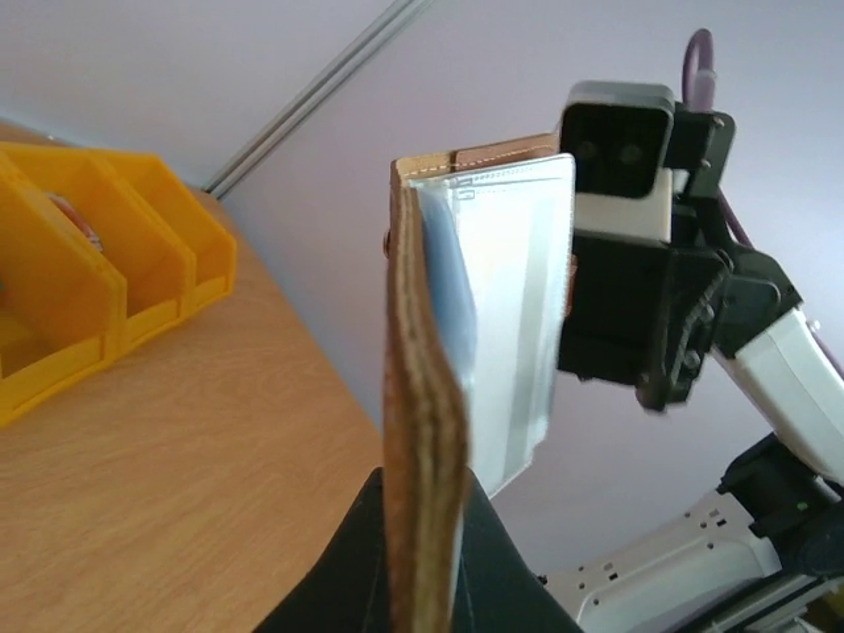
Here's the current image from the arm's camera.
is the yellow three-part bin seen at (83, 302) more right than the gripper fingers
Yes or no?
No.
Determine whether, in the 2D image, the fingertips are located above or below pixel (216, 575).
Above.
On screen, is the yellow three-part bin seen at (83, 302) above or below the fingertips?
Above.
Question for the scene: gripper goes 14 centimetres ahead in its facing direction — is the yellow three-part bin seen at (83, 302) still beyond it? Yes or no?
Yes.
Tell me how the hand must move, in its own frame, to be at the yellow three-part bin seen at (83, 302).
Left by 26.0 centimetres, down by 9.1 centimetres, forward by 27.9 centimetres.
